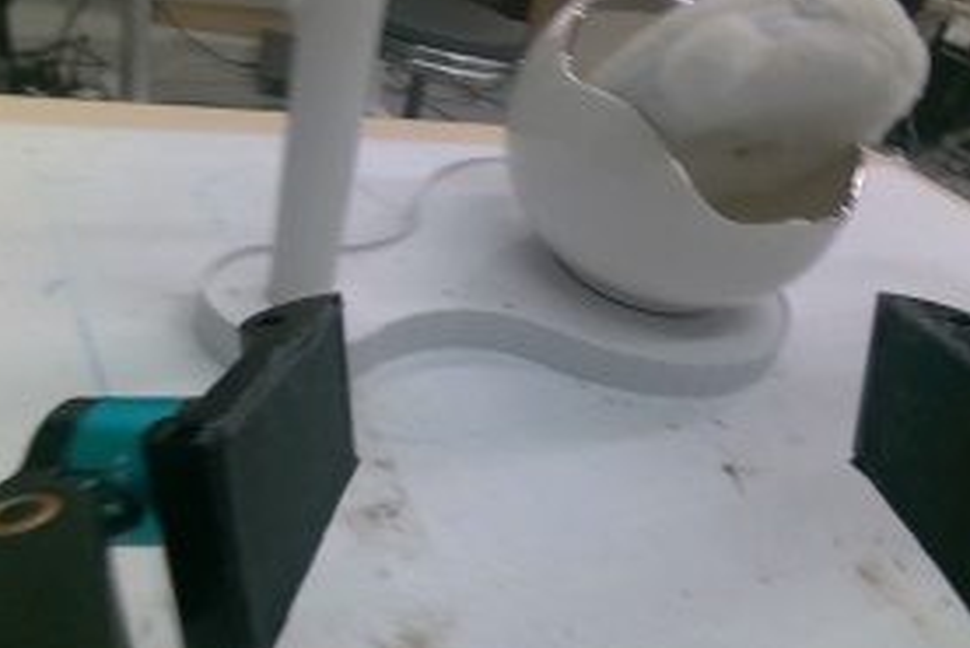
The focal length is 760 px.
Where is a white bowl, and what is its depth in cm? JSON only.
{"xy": [639, 232], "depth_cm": 25.4}
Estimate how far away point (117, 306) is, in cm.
23.1
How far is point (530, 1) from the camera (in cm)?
282.7
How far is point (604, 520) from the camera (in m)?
0.22
